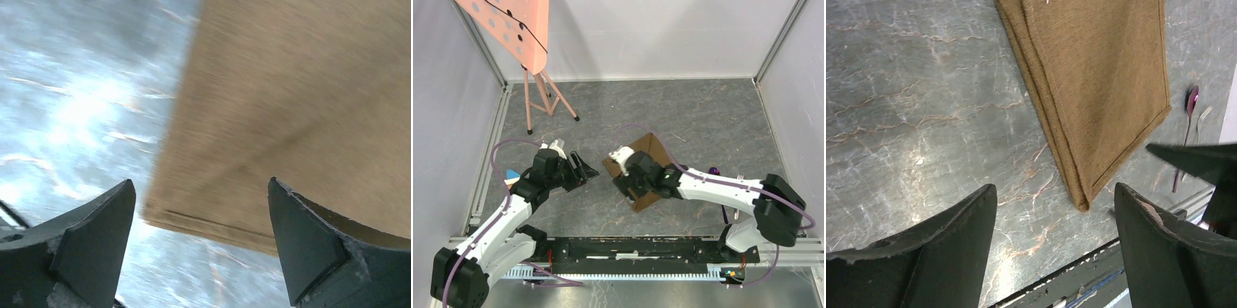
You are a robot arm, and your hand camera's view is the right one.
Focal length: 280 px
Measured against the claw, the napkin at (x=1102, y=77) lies right.
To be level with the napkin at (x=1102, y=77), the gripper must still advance 7 in.
